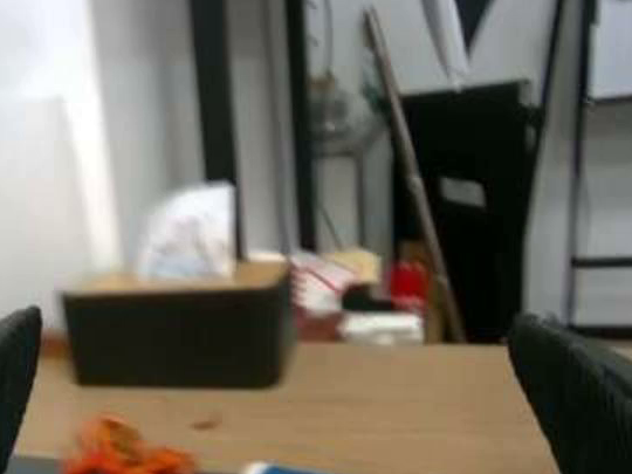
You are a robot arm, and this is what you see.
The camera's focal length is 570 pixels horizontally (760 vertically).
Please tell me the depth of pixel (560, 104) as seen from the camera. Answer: 93.1 inches.
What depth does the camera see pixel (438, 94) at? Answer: 99.0 inches.
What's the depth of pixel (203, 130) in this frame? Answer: 30.0 inches.
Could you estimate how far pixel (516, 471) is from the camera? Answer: 16.3 inches.
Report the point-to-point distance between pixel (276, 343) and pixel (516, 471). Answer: 8.8 inches.
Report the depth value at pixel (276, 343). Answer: 21.4 inches.
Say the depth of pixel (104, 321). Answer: 21.4 inches.
